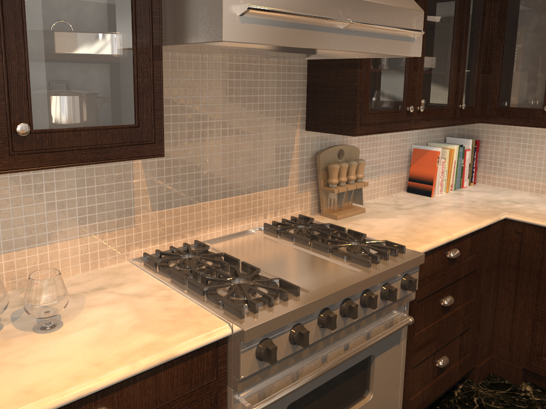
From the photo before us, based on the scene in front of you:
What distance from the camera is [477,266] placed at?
2462 mm

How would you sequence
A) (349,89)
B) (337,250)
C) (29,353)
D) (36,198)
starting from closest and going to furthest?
1. (29,353)
2. (36,198)
3. (337,250)
4. (349,89)

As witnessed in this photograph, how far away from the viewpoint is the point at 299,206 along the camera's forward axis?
238 centimetres

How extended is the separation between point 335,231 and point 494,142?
1.64m

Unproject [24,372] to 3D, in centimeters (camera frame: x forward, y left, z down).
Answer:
(115, 57, 38)

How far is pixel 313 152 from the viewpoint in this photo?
237cm

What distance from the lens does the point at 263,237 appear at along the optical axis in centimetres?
209

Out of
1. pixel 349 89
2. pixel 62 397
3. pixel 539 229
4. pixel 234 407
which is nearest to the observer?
pixel 62 397

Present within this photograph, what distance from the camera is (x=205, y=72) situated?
6.10 ft

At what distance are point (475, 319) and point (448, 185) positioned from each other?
2.68ft

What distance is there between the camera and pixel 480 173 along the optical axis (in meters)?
3.24

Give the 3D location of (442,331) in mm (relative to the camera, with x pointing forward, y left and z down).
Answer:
(2315, -784, 586)

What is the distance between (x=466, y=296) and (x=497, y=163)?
1.11 meters

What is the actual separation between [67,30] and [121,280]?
82cm

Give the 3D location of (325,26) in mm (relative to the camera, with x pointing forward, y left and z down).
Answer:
(1416, -157, -535)

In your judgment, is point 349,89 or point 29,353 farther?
point 349,89

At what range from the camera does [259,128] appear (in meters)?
2.11

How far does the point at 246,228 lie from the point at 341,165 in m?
0.57

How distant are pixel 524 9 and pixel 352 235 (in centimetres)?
166

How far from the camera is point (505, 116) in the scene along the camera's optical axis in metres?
2.77

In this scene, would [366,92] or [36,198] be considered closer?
[36,198]

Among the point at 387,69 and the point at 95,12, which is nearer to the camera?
the point at 95,12

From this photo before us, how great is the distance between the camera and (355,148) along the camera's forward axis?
2.49 m
